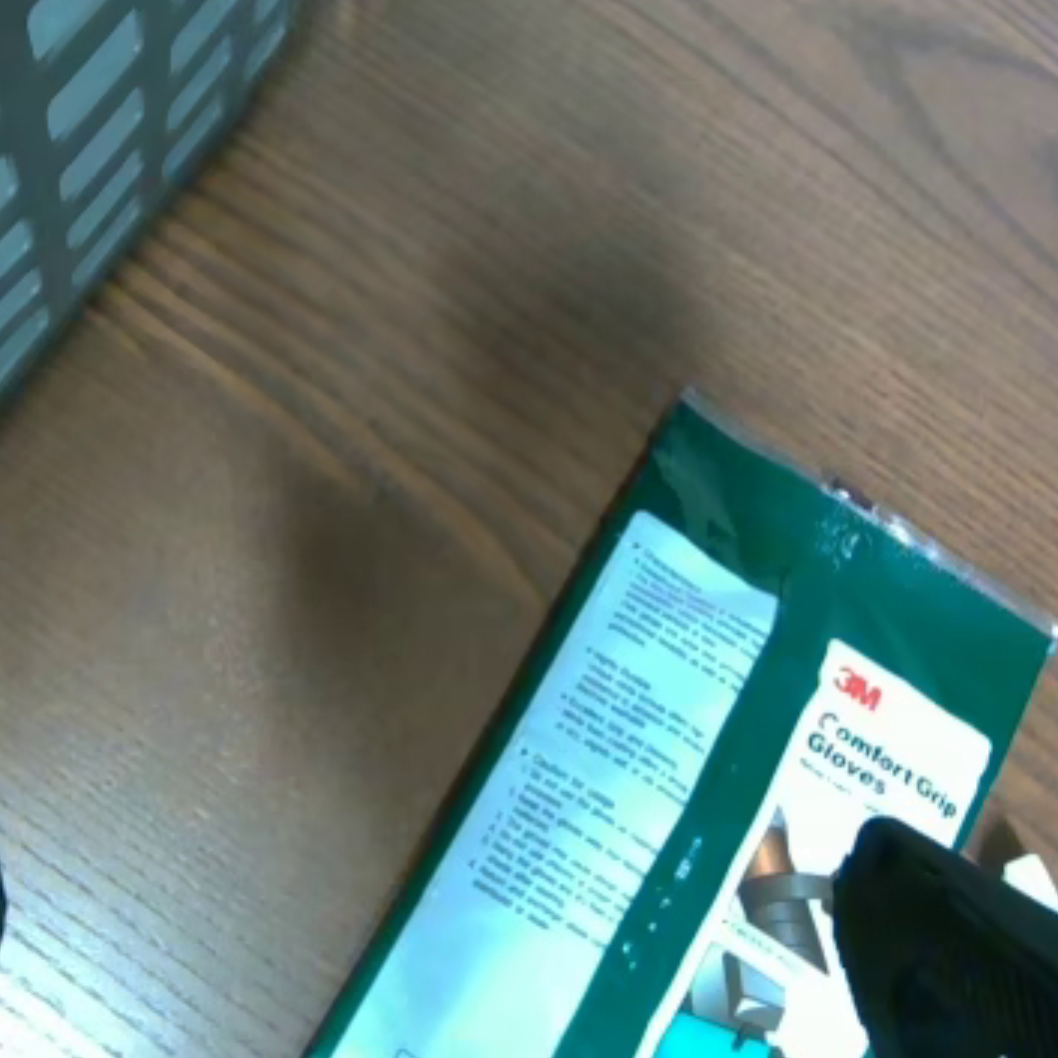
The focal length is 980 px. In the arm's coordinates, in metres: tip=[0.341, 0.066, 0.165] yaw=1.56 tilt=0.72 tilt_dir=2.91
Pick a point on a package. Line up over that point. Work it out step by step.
Package: at (777, 678)
Spot straight below the gripper: (283, 807)
Offset right in the image ~ 0.140 m
Offset up in the image ~ 0.036 m
Image right, in the arm's axes = (cos(yaw), sin(yaw)) = (cos(1.56), sin(1.56)) = (0.011, 1.000)
Image up, in the arm's axes = (-sin(yaw), cos(yaw)) = (-1.000, 0.011)
Move = offset right * image right + offset up * image up = 0.140 * (0.011, 1.000) + 0.036 * (-1.000, 0.011) = (-0.034, 0.140) m
Goal = tip + move = (0.341, 0.066) + (-0.034, 0.140) = (0.307, 0.206) m
Length of the move = sqrt((-0.034)**2 + 0.140**2) = 0.144 m
Already lined up (within 0.02 m)? 0.144 >= 0.02, so no
